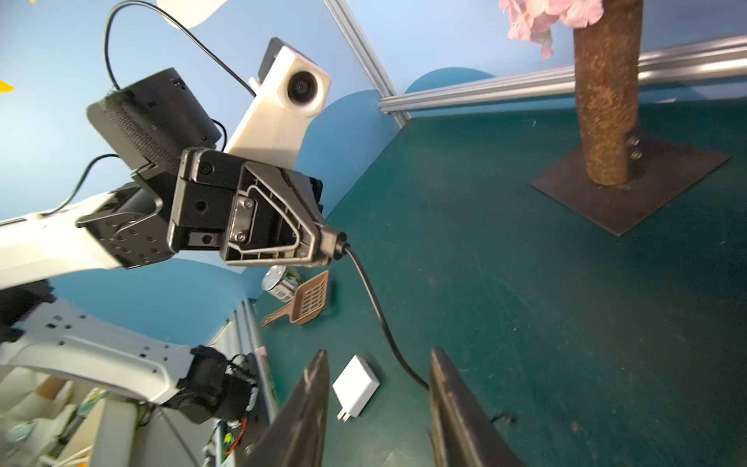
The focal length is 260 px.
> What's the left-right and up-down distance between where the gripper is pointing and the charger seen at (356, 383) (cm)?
Just 3.0 cm left and 26.9 cm down.
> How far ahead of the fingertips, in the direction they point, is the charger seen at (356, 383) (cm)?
Approx. 17.1 cm.
